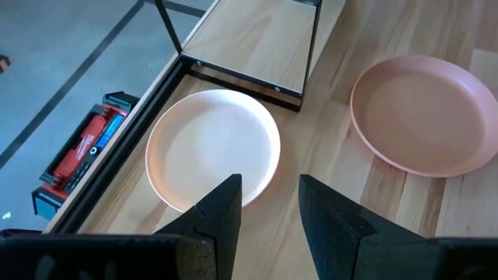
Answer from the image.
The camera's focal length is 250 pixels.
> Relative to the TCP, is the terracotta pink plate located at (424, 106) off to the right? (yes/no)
yes
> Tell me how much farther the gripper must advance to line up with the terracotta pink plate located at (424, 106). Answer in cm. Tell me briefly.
Still 26.2 centimetres.
